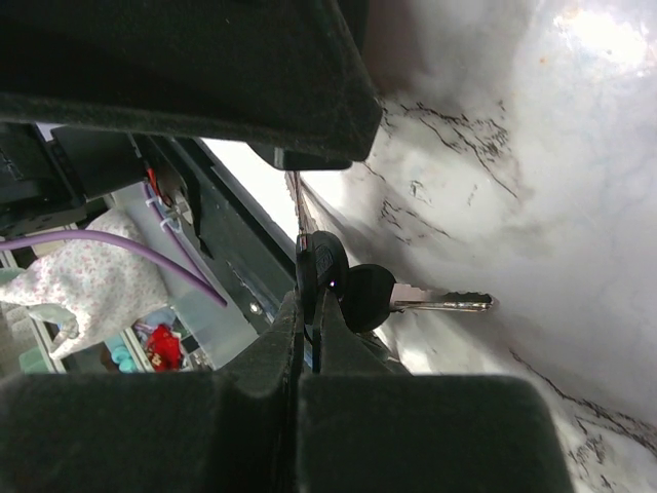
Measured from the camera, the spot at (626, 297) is 8.8 centimetres away.
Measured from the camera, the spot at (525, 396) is 3.3 centimetres away.
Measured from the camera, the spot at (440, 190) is 11.6 centimetres away.
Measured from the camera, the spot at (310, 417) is 3.2 centimetres away.
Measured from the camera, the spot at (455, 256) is 12.4 centimetres away.
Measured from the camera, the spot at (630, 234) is 8.1 centimetres away.
